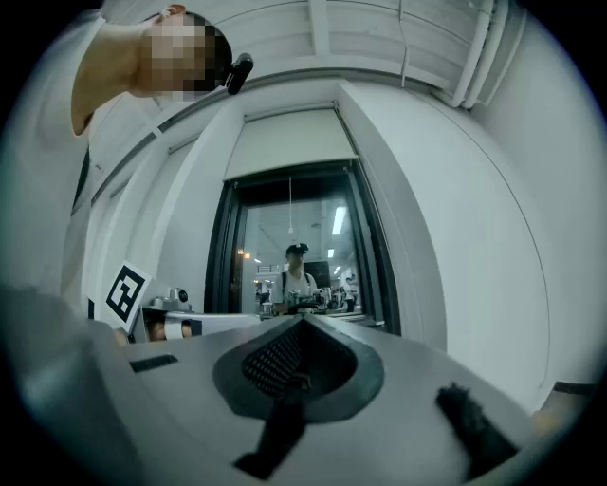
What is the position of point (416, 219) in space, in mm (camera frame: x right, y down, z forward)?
(302, -65, 325)

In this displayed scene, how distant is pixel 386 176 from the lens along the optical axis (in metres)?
0.452

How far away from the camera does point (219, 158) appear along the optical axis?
2.161 feet

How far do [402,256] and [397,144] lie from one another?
0.388 meters

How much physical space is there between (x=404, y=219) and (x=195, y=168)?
2.720 feet

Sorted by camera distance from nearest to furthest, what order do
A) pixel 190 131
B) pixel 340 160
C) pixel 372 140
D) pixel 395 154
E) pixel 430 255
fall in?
pixel 430 255, pixel 395 154, pixel 372 140, pixel 340 160, pixel 190 131

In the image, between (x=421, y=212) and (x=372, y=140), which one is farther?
(x=372, y=140)

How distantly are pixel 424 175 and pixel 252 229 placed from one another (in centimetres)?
88.8

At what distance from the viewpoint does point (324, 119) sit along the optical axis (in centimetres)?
81.5

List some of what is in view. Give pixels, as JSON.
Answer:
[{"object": "thin cord", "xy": [290, 204]}, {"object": "dark-framed window", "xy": [295, 257]}]

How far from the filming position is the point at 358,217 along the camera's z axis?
0.599 meters

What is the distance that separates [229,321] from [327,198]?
834mm

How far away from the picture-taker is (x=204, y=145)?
53.1 cm

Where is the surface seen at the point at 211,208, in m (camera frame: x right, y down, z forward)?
(-0.447, -0.171, 0.613)

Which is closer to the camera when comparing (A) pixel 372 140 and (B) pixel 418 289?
(B) pixel 418 289

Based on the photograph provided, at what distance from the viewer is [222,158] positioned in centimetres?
68.4

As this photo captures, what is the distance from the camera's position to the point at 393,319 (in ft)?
1.379

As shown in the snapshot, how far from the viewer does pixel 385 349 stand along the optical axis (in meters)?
0.055
